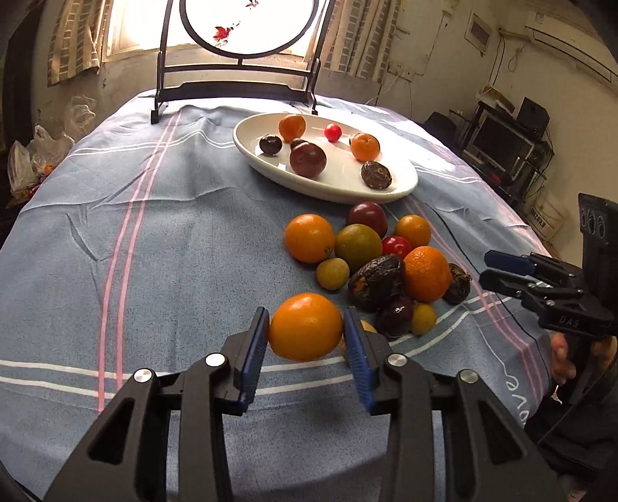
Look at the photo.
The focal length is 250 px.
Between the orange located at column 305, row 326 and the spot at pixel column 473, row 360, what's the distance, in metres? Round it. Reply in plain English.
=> Straight-line distance, the orange located at column 305, row 326 to the spot at pixel column 473, row 360: 0.15 metres.
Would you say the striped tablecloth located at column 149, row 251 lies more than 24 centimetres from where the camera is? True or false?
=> False.
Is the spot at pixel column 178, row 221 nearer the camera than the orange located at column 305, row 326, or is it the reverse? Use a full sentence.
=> Between the spot at pixel column 178, row 221 and the orange located at column 305, row 326, the one more in the foreground is the orange located at column 305, row 326.
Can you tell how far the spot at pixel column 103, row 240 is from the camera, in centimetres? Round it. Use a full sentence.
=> The camera is separated from the spot at pixel column 103, row 240 by 16 centimetres.
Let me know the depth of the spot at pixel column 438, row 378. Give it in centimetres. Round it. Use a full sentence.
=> From where the picture was taken, the spot at pixel column 438, row 378 is about 7 centimetres away.
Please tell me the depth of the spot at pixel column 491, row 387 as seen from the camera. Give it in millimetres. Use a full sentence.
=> From where the picture was taken, the spot at pixel column 491, row 387 is about 126 millimetres away.
